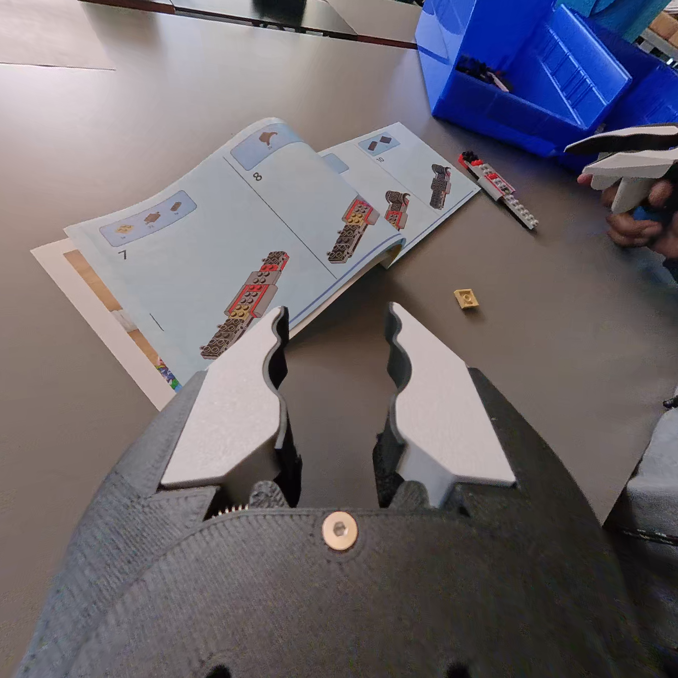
Question: i need the depth for the open instruction booklet at (x=238, y=235)
(A) 84.7 centimeters (B) 39.1 centimeters (C) 18.1 centimeters
Answer: (C) 18.1 centimeters

Question: Which one is more in the foreground, the spot at (x=431, y=300) or the spot at (x=487, y=276)?
(A) the spot at (x=487, y=276) (B) the spot at (x=431, y=300)
Answer: (B) the spot at (x=431, y=300)

Question: Which of the spot at (x=673, y=138) and the small tan plate at (x=466, y=298) is at the greater distance from the camera?
(A) the small tan plate at (x=466, y=298) (B) the spot at (x=673, y=138)
Answer: (B) the spot at (x=673, y=138)

